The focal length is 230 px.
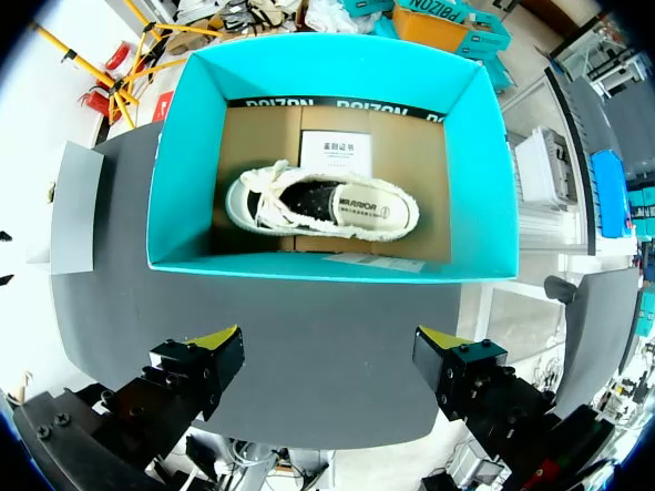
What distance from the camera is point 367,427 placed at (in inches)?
13.67

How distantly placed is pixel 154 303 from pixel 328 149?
16.67 inches

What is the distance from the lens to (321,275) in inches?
7.54

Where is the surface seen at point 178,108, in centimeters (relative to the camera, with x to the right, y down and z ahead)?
(-18.5, -17.2, 21.0)

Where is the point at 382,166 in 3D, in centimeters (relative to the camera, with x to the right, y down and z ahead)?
(8.6, -12.4, 34.6)

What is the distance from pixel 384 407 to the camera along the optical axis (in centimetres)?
34.7

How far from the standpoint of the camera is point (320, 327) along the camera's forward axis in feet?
1.144

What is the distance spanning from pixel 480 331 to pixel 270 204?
1.670ft

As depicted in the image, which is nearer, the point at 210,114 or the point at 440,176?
the point at 210,114

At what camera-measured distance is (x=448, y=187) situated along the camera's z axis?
34.3 centimetres

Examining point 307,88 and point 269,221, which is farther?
point 307,88

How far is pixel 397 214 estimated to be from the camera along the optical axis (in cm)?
30.8

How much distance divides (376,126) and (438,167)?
0.123 metres

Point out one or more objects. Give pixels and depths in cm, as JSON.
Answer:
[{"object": "pale shoe", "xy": [324, 203], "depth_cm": 26.2}, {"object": "teal box", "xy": [180, 154], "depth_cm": 23.4}]

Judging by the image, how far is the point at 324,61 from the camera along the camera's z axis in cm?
24.4

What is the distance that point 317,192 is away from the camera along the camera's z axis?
27.0 cm

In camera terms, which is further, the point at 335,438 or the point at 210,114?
the point at 335,438

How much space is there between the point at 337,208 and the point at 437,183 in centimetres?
19.9
